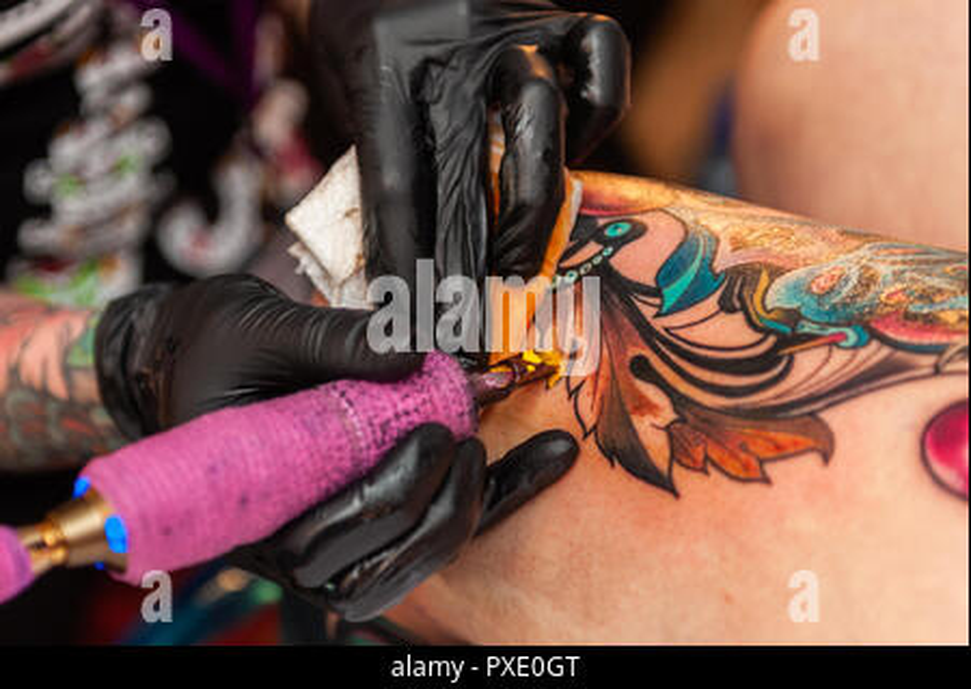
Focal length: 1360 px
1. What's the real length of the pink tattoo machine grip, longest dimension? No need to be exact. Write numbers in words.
ten centimetres
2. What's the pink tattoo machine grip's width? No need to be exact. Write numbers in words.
three centimetres
